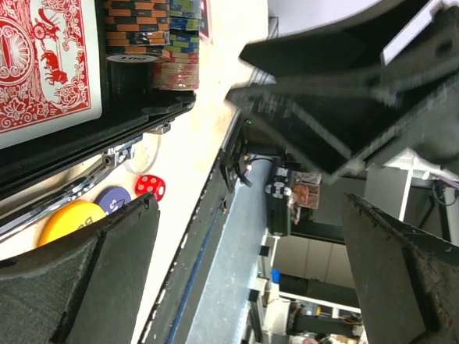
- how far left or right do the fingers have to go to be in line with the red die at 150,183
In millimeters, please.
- Close to 77 millimeters left.
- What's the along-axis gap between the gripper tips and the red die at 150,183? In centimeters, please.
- It's 7.3 centimeters.
